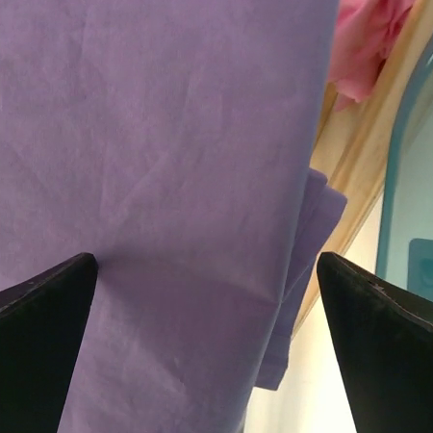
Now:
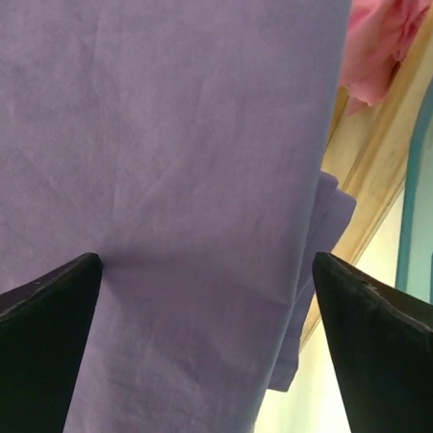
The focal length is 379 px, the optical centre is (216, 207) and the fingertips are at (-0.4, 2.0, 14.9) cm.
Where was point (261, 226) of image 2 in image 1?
[248, 222]
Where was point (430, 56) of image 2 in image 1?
[412, 53]
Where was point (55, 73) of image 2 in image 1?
[43, 67]
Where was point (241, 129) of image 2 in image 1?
[225, 122]
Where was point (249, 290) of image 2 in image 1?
[237, 287]
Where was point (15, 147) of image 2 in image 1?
[4, 141]
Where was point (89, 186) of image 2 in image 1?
[77, 181]
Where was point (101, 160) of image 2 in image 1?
[89, 155]
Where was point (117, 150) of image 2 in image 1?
[105, 145]
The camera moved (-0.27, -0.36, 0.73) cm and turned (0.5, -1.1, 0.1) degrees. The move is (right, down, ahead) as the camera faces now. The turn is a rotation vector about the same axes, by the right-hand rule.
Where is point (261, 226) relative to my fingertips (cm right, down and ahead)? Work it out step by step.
In image 1: (248, 222)
Lens distortion: too large to triangulate
Depth by eye ≈ 14.9 cm
Right of the camera = (x − centre x) × depth ÷ focal length = (261 − 216) × 14.9 ÷ 379 = 1.8 cm
Down from the camera = (y − centre y) × depth ÷ focal length = (226 − 207) × 14.9 ÷ 379 = 0.7 cm
Offset = (right, down, depth) − fingertips = (1.8, 0.7, 14.9) − (-0.4, 2.0, 14.9) = (2.2, -1.3, 0.0) cm
Would the fingertips close on that exact spot? maybe
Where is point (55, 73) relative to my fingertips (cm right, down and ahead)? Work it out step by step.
In image 1: (43, 67)
Lens distortion: small
Without the rotation = (43, 67) rotated by (-0.5, 1.1, -0.1) degrees = (52, 72)
Shift in x = 52 − 55 = -3 px, too small to triangulate
Depth by eye ≈ 15.5 cm
Right of the camera = (x − centre x) × depth ÷ focal length = (55 − 216) × 15.5 ÷ 379 = -6.6 cm
Down from the camera = (y − centre y) × depth ÷ focal length = (73 − 207) × 15.5 ÷ 379 = -5.5 cm
Offset = (right, down, depth) − fingertips = (-6.6, -5.5, 15.5) − (-0.4, 2.0, 14.9) = (-6.2, -7.5, 0.6) cm
Would the fingertips close on that exact spot? no
